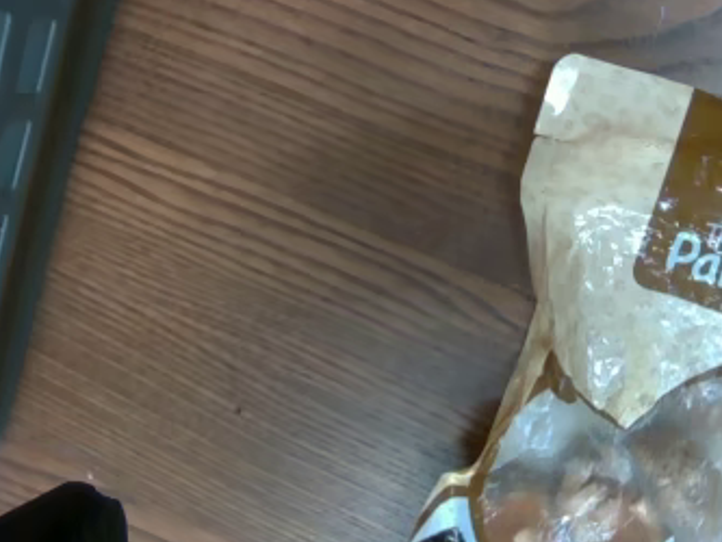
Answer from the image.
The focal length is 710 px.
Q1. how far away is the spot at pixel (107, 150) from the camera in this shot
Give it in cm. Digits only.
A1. 31.1

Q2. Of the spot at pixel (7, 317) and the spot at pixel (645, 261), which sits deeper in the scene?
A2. spot at pixel (7, 317)

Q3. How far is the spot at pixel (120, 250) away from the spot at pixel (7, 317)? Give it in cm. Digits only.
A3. 5.6

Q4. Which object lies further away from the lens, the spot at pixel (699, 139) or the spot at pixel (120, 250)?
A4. spot at pixel (120, 250)

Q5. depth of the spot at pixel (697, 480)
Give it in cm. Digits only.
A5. 21.4

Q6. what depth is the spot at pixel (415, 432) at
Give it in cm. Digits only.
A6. 29.0

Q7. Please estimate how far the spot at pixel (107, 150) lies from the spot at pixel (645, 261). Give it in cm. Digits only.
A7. 22.3

